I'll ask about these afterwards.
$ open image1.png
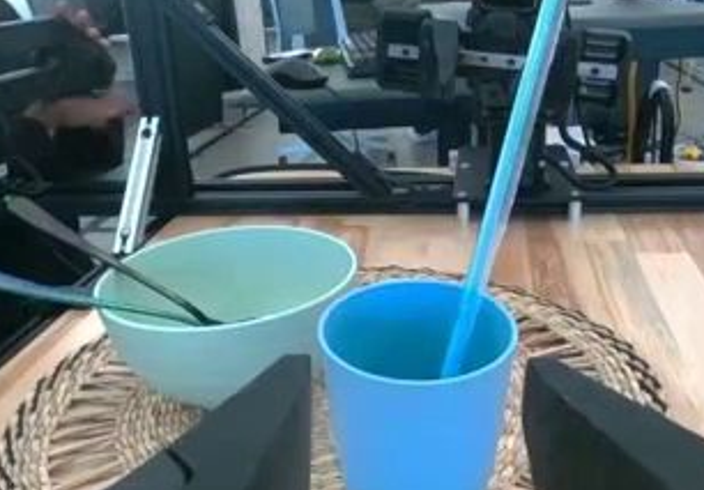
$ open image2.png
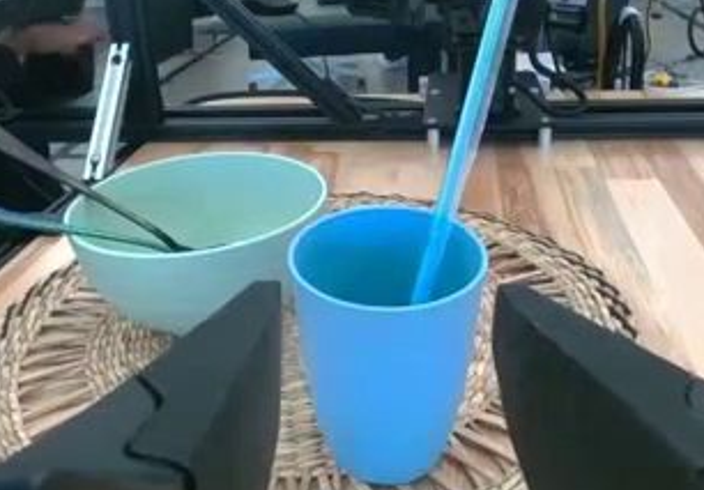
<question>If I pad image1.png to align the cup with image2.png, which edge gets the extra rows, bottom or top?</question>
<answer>Bottom.</answer>
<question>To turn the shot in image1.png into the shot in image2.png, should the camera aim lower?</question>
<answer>Yes.</answer>
